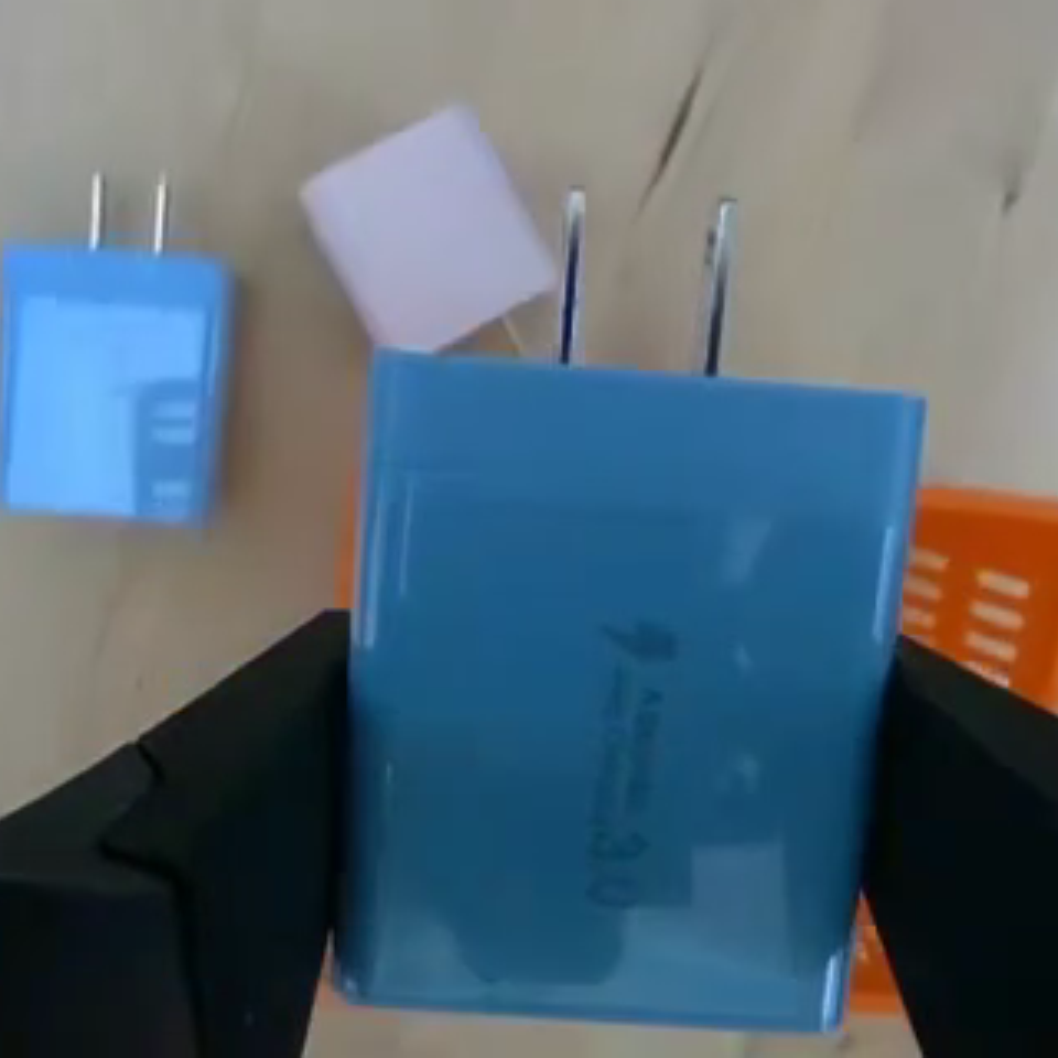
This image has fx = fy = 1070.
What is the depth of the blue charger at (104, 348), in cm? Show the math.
Physical size ≈ 4.4 cm
Endpoints: (0, 343), (231, 355)
Size in the image = √((231 − 0)² + (355 − 343)²) = 231 px
Depth = focal length × physical size / size in the image = 1070 × 4.4 / 231 = 20.4 cm
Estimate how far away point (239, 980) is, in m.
0.07
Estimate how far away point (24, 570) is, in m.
0.24
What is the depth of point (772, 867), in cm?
8.9
